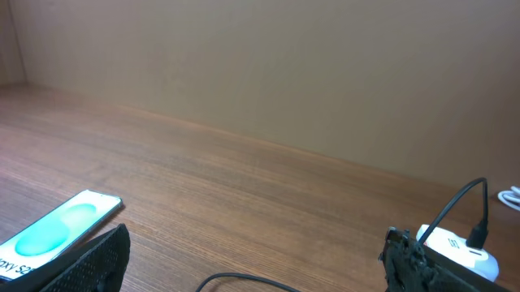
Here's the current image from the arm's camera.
[request] How much reach is still needed along the approach axis to get level with the phone at (51, 235)? Don't use digits.
[reply] sixteen centimetres
[request] Left or right: where is the phone at (51, 235) relative to the jaws?
[reply] left
